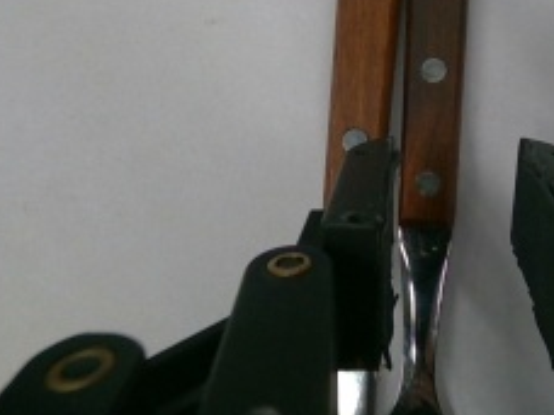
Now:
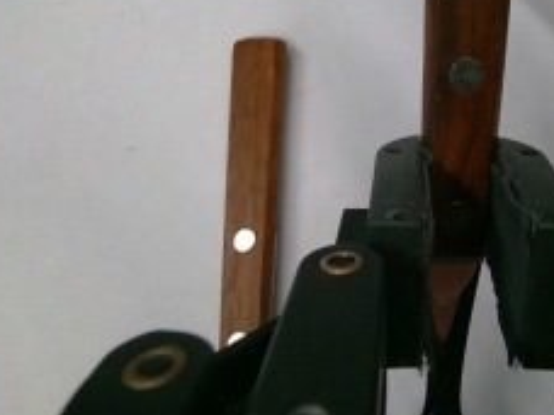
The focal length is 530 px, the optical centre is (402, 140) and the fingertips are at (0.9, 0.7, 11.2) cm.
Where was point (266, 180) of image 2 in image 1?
[382, 74]
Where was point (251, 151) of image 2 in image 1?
[366, 37]
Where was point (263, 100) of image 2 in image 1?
out of view
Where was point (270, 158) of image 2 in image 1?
[388, 48]
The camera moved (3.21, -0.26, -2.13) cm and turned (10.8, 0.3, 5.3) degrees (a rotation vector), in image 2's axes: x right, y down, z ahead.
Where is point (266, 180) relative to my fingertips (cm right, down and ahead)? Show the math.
In image 1: (382, 74)
Lens distortion: small
Without the rotation = (382, 74) rotated by (-10.8, -0.3, -5.3) degrees = (378, 176)
Shift in x = 378 - 266 = 112 px
Pixels from centre = 378 - 402 = -24 px
Depth = (focal length · move right - pixels from centre · move ahead) / shift = (530 · 3.21 - (-24) · (-2.13)) / 112 = (1701.3 - 51.12) / 112 = 1650.18 / 112 = 14.7 cm
Right of the camera = (x - centre x) · depth / focal length = (266 - 402) · 14.7 / 530 = -3.8 cm
Down from the camera = (y - centre y) · depth / focal length = (180 - 140) · 14.7 / 530 = 1.1 cm
From the fingertips = (right, down, depth) - fingertips = (-3.8, 1.1, 14.7) - (0.9, 0.7, 11.2) = (-4.7, 0.4, 3.5) cm
If I closed now, would that point be between the fingertips? no
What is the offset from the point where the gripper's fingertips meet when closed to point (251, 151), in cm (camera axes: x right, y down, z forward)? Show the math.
In image 1: (366, 37)
Lens distortion: small
Without the rotation = (366, 37) rotated by (-10.8, -0.3, -5.3) degrees = (359, 142)
Shift in x = 359 - 251 = 108 px
Pixels from centre = 359 - 402 = -43 px
Depth = (focal length · move right - pixels from centre · move ahead) / shift = (530 · 3.21 - (-43) · (-2.13)) / 108 = (1701.3 - 91.59) / 108 = 1609.71 / 108 = 14.9 cm
Right of the camera = (x - centre x) · depth / focal length = (251 - 402) · 14.9 / 530 = -4.2 cm
Down from the camera = (y - centre y) · depth / focal length = (151 - 140) · 14.9 / 530 = 0.3 cm
From the fingertips = (right, down, depth) - fingertips = (-4.2, 0.3, 14.9) - (0.9, 0.7, 11.2) = (-5.1, -0.4, 3.7) cm
If I closed now, would that point be between the fingertips? no
